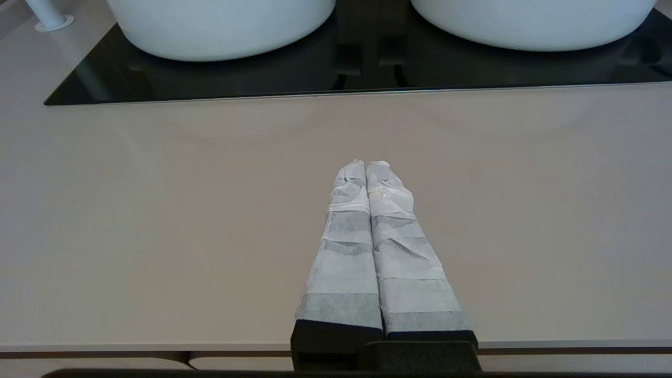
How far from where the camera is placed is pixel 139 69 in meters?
0.46

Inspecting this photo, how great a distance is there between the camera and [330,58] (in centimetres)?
45.0

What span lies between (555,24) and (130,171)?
19.42 inches

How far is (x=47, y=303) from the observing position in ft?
0.84

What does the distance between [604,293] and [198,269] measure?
11.77 inches

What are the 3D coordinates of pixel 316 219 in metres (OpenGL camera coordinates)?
(-0.017, -0.022, -0.290)

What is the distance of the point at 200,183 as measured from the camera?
324 millimetres

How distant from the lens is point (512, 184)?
304mm

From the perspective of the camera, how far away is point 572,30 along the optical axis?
1.299ft

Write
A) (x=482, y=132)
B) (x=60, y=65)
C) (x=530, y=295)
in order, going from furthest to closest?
1. (x=60, y=65)
2. (x=482, y=132)
3. (x=530, y=295)

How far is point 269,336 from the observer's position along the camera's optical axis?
23.2cm

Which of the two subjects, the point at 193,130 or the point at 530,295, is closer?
the point at 530,295

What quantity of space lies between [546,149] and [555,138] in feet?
0.07

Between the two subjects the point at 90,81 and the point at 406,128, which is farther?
the point at 90,81

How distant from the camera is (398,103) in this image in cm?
38.4

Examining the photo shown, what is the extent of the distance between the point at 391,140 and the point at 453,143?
6.2 cm

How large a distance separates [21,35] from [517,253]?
77.8cm

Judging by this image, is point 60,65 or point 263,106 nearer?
point 263,106

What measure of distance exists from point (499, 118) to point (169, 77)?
405 millimetres

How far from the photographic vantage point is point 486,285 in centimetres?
24.6

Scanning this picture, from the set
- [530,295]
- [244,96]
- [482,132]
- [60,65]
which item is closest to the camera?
[530,295]

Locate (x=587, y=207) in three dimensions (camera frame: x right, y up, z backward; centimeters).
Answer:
(21.1, -1.1, -28.4)

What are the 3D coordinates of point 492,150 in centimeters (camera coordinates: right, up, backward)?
(15.2, 4.2, -33.1)
